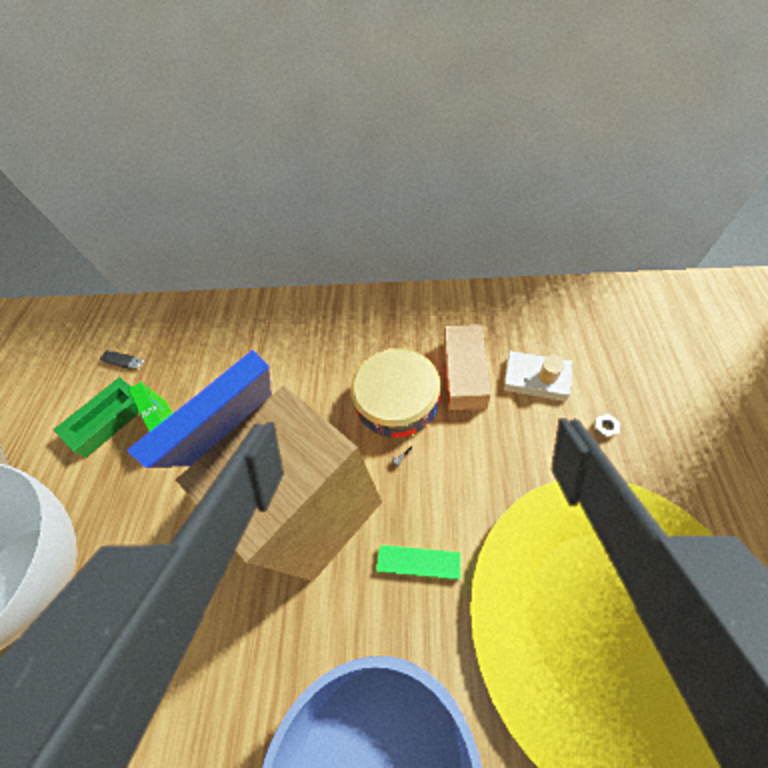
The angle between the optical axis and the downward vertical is 31°.
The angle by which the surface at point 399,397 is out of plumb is 90°.
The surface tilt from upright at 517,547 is 78°.
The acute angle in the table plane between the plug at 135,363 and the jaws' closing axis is 16°.
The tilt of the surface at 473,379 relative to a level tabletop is 0°.
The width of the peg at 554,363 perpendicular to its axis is 0.020 metres.
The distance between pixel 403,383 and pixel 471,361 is 0.072 metres.
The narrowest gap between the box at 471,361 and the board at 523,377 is 0.019 metres.
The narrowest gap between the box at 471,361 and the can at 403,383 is 0.009 metres.
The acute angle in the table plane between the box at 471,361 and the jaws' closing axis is 89°.
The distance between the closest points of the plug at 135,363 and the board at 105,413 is 0.018 metres.
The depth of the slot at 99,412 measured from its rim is 0.010 metres.
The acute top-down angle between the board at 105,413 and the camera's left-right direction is 51°.
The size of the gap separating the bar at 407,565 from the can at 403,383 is 0.096 metres.
